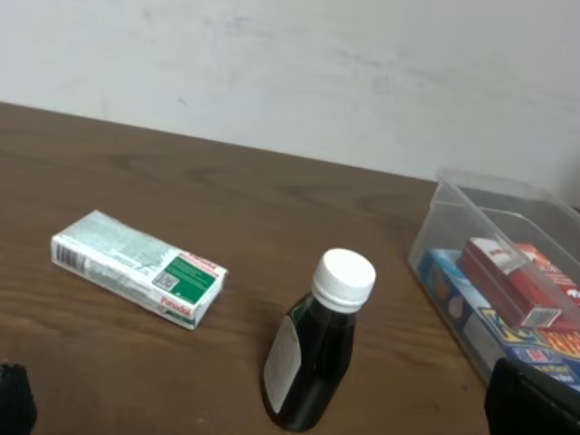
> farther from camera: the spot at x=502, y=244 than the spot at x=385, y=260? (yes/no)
No
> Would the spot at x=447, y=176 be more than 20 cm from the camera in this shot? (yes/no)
Yes
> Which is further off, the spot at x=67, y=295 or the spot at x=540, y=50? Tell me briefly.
The spot at x=540, y=50 is deeper.
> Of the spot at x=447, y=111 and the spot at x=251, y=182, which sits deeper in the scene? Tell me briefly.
The spot at x=447, y=111 is the more distant one.
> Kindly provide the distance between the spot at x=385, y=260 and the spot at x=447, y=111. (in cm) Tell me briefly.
That's roughly 26.3 cm.
